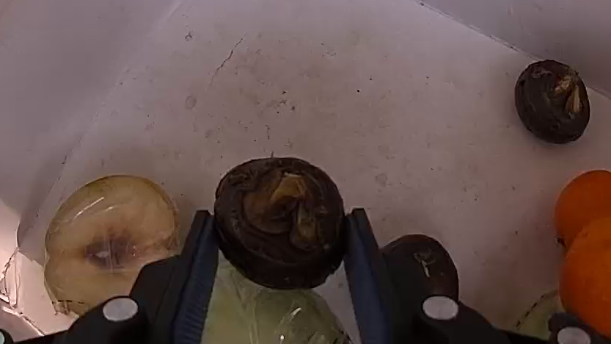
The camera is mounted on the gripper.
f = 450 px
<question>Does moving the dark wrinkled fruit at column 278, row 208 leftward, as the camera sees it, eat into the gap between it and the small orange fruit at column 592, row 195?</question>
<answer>no</answer>
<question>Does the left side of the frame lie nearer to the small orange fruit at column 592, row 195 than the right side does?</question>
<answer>no</answer>
